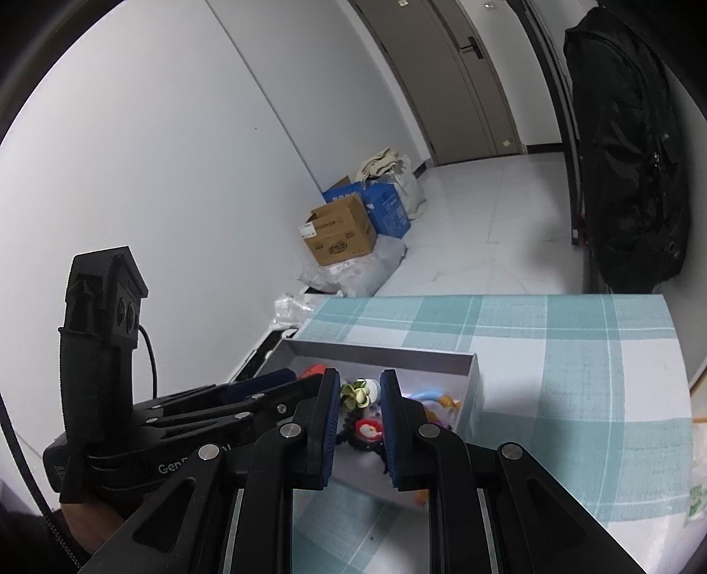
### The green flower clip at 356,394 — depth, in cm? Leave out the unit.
11.6

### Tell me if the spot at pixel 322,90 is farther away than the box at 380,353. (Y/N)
Y

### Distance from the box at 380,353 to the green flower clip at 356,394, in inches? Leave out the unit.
3.2

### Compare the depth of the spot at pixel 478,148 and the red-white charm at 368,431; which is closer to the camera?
red-white charm at 368,431

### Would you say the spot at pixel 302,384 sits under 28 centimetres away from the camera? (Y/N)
Y

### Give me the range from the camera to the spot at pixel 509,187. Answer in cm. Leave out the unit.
132.3

